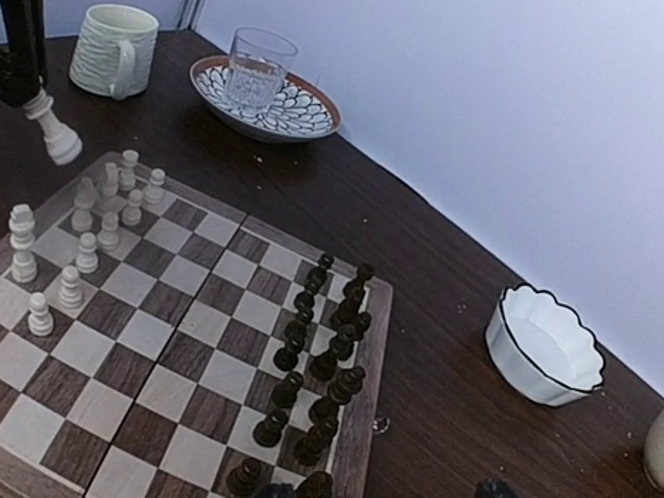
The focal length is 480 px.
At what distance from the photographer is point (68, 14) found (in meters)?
0.608

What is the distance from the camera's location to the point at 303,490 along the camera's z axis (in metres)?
0.229

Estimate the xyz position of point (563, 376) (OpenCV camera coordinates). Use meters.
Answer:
(0.241, 0.135, 0.452)

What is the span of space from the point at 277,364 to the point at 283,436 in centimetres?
5.1

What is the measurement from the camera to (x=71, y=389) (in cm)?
23.6

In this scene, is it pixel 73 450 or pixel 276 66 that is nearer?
pixel 73 450

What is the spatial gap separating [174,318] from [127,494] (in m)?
0.123

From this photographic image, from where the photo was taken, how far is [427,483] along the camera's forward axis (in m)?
0.311

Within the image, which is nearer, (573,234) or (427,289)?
(427,289)

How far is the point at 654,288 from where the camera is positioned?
0.524 metres

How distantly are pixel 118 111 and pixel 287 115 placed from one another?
230mm

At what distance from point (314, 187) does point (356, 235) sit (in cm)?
8.2

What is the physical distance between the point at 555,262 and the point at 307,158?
1.151 feet

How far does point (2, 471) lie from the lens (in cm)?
18.4

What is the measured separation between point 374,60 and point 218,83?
220 mm

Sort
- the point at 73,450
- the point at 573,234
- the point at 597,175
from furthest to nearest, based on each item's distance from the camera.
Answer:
the point at 573,234 → the point at 597,175 → the point at 73,450

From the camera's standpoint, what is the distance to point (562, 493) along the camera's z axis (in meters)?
0.343

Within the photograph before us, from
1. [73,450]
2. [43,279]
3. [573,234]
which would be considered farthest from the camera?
[573,234]

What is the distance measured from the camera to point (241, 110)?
58.5 centimetres

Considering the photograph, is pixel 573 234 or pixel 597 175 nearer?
pixel 597 175

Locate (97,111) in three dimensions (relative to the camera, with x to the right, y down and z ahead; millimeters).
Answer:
(-262, -150, 479)

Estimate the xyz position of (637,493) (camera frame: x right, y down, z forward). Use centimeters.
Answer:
(30.2, 24.9, 37.3)

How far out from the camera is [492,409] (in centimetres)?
39.3
